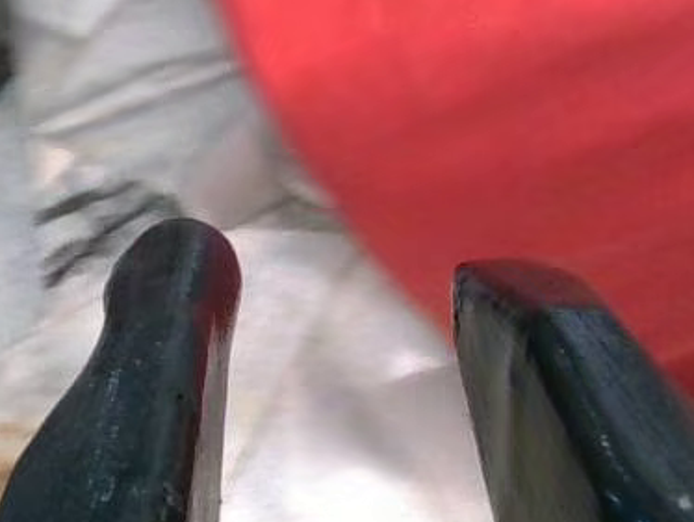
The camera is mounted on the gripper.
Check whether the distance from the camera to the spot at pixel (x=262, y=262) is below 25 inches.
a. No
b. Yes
a.
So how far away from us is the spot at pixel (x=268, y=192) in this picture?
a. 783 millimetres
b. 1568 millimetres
a.
